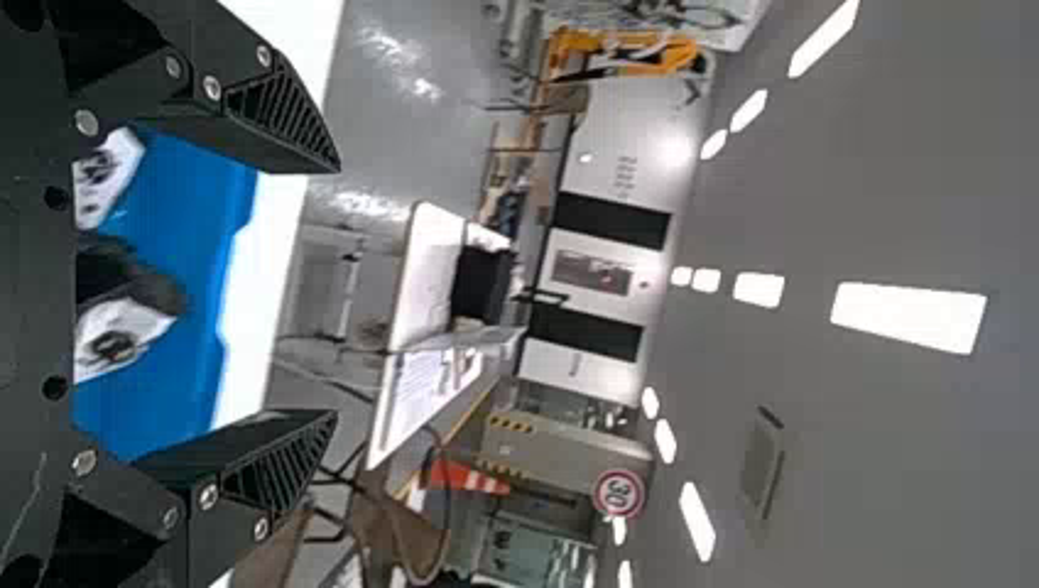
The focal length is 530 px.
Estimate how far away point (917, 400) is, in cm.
248.8
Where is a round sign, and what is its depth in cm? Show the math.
Position in the image: (618, 496)
Edge pixels: (594, 494), (645, 494)
Span in pixels = 645 − 594 = 51 px
True span ≈ 49.0 cm
Distance from the camera = focal length × true span / span in pixels = 530 × 49.0 / 51 = 509.2 cm
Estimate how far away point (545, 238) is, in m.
9.046
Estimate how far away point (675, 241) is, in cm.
888.1
